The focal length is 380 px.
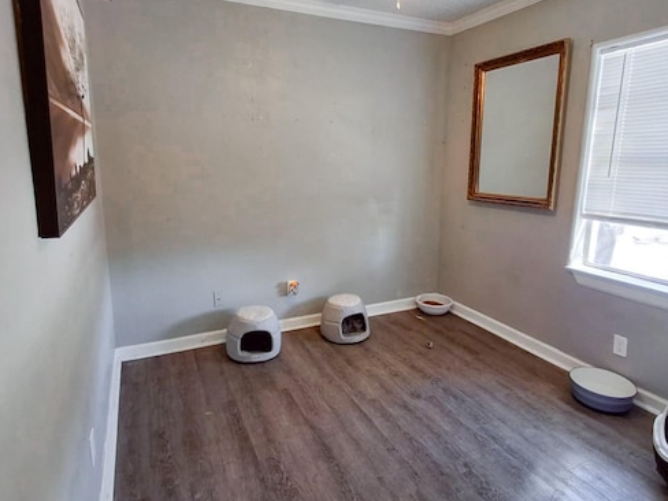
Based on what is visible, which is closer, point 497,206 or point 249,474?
point 249,474

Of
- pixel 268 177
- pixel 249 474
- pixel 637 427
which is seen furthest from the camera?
pixel 268 177

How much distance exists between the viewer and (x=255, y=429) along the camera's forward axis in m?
2.05

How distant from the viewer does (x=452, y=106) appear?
3.38m

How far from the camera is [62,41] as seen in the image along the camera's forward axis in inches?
41.1

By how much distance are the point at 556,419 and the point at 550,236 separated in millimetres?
1160

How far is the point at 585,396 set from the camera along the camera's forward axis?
233cm

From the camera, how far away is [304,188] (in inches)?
117

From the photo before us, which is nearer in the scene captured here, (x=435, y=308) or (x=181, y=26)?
(x=181, y=26)

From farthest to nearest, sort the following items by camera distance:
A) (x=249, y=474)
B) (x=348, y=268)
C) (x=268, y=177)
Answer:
(x=348, y=268)
(x=268, y=177)
(x=249, y=474)

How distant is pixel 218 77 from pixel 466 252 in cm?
246

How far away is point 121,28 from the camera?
220 centimetres

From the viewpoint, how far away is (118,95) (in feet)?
7.43

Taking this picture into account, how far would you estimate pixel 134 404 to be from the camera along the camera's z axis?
2.18 meters

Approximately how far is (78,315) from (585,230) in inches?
111

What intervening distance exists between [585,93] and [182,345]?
3.15m

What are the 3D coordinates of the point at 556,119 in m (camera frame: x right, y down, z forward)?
(1.45, -0.87, 2.56)

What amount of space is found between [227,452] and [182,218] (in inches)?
59.1

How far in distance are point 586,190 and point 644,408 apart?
1.28 meters

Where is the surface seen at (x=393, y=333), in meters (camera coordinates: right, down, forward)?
(0.47, 0.66, 3.20)

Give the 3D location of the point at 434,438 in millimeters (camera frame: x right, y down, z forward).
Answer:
(501, 944, 2061)

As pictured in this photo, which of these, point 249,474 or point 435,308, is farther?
point 435,308

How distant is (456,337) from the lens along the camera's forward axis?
3.15 meters
